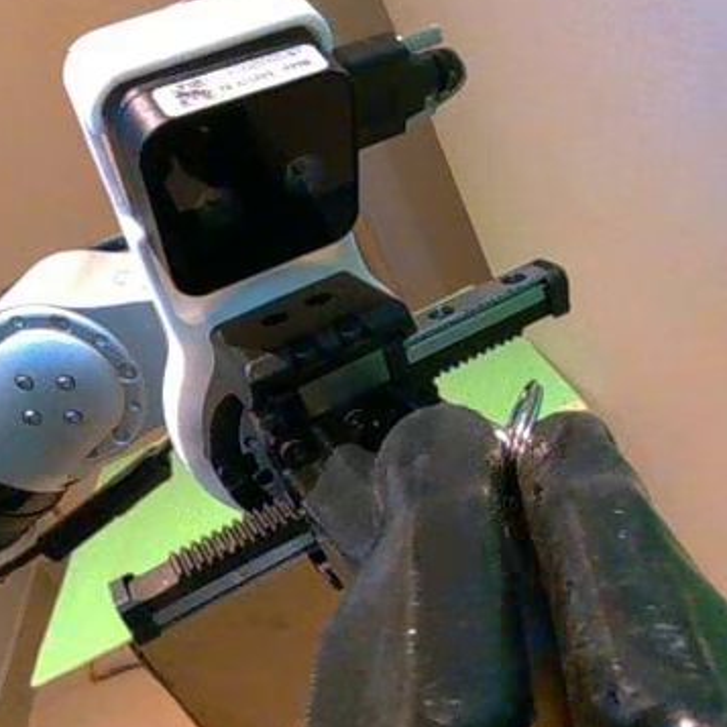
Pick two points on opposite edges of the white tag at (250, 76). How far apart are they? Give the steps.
Real size ≈ 3.1 cm
Endpoints: (158, 105), (321, 54)
Apparent size = √((321 - 158)² + (105 - 54)²) = 171 px
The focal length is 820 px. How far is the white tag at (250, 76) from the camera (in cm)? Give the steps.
Distance = focal length · real size / apparent size = 820 · 3.1 / 171 = 14.9 cm
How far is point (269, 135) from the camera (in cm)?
15.2
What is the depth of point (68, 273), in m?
0.248
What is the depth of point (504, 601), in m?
0.064
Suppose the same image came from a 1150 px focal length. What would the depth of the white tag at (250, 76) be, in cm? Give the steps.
Distance = focal length · real size / apparent size = 1150 · 3.1 / 171 = 20.8 cm
